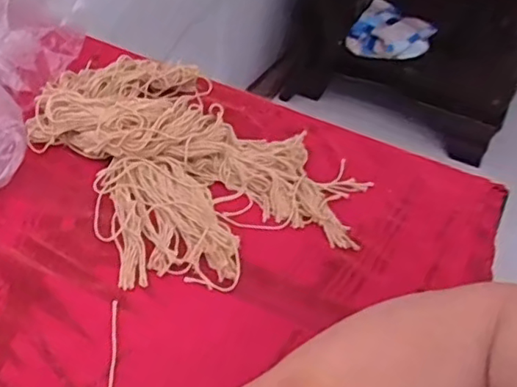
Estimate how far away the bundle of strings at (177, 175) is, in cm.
54.0
